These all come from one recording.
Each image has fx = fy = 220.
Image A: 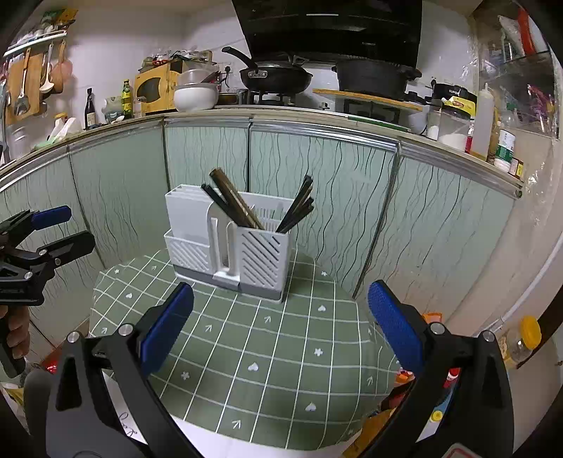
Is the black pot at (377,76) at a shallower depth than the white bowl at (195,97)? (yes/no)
Yes.
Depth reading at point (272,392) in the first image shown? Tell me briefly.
Roughly 24.7 cm from the viewpoint.
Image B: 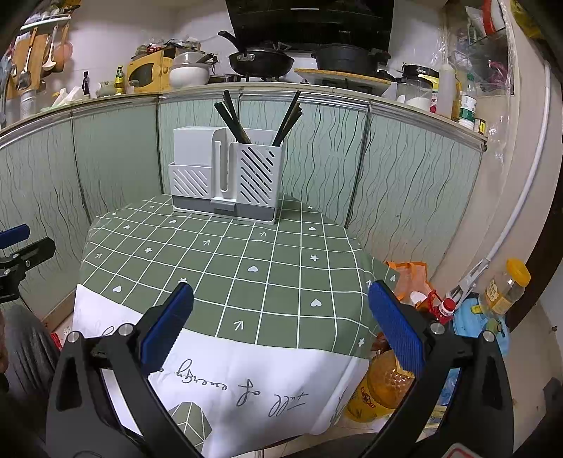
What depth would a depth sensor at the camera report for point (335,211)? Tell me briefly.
Roughly 75.8 cm.
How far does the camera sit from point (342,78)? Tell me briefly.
Somewhere near 71.8 cm.
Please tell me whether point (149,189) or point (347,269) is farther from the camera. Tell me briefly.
That's point (149,189).
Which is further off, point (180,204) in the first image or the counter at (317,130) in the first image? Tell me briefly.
I think the counter at (317,130) in the first image.
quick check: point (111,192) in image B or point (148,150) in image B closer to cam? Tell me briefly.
The nearer one is point (111,192) in image B.
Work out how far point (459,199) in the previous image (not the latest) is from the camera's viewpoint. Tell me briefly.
About 43.8 cm from the camera.
